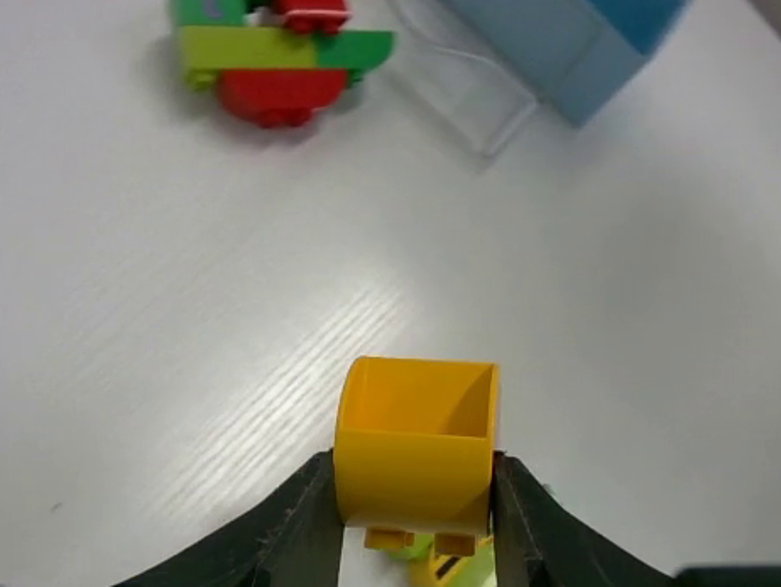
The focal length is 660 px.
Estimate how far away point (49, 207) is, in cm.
30.6
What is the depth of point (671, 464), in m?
0.417
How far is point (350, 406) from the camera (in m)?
0.139
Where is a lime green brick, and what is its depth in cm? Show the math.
Pixel: (210, 51)
Endpoints: (181, 59), (309, 38)
Size in the image = √((309 − 181)² + (59 − 38)²) = 130 px
True size ≈ 6.4 cm
Depth = focal length × true size / size in the image = 660 × 6.4 / 130 = 32.5 cm
